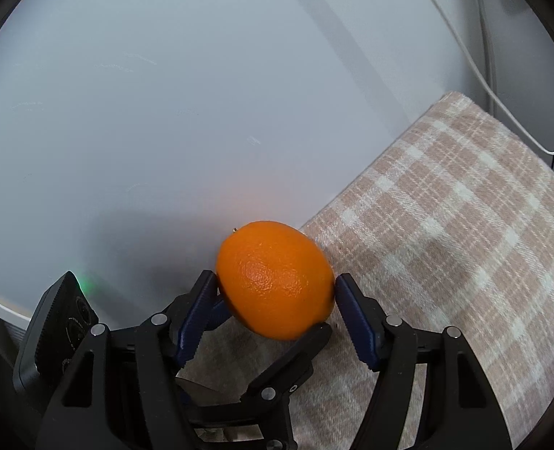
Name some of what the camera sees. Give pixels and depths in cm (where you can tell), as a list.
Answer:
- white wall [164,117]: 8.6 cm
- checked cloth [452,226]: 11.1 cm
- thin white cable [488,74]

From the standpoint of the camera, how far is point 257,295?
0.334ft

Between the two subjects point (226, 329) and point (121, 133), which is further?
point (226, 329)

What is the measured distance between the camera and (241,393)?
0.144m

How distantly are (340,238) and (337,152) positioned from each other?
0.201 ft

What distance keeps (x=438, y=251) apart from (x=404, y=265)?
2.5cm

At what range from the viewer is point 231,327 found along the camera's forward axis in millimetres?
178

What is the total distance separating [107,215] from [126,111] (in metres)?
0.063

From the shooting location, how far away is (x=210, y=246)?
0.155m

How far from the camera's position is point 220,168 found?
0.118 meters

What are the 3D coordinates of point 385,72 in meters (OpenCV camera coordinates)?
(0.075, -0.104, 0.112)

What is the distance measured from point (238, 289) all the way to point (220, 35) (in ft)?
0.398

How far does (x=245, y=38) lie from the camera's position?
2.93 inches

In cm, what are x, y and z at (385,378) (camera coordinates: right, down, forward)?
(3.1, 4.3, 4.6)

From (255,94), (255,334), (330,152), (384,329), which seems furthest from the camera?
(255,334)

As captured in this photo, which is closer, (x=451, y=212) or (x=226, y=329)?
(x=451, y=212)

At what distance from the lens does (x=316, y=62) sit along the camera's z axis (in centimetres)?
9.5

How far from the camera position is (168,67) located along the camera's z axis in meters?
0.071
